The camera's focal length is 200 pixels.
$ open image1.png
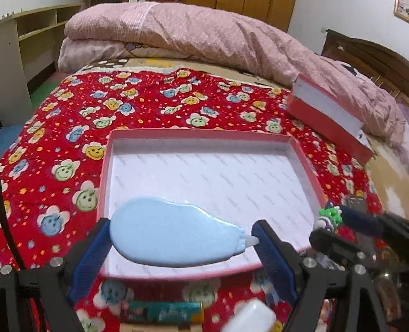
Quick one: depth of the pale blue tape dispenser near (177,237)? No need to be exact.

4 in

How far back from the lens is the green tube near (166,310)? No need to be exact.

6 in

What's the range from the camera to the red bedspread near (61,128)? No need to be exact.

10 in

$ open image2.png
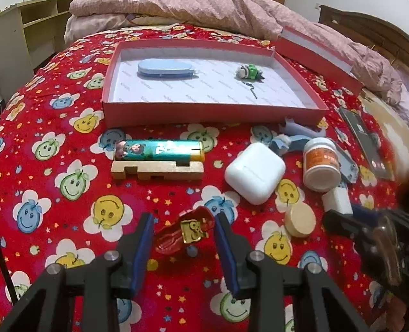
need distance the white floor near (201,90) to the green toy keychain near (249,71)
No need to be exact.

4 in

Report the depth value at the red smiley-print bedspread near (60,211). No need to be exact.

5 in

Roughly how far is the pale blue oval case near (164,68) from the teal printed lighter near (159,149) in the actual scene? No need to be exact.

5 in

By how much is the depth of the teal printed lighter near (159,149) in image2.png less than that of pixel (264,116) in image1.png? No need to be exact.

9 in

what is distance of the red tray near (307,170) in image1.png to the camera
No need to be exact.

11 in

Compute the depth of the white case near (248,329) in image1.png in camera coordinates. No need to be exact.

5 in

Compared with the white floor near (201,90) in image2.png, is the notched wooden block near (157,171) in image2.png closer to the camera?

yes

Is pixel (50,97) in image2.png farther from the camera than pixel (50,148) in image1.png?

no

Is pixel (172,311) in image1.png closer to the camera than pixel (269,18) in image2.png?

yes

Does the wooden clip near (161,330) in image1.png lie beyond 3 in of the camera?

yes

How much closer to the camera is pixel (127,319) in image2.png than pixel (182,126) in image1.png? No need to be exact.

9 in

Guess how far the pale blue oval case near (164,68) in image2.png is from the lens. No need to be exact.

9 in

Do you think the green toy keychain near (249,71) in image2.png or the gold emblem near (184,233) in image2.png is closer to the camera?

the gold emblem

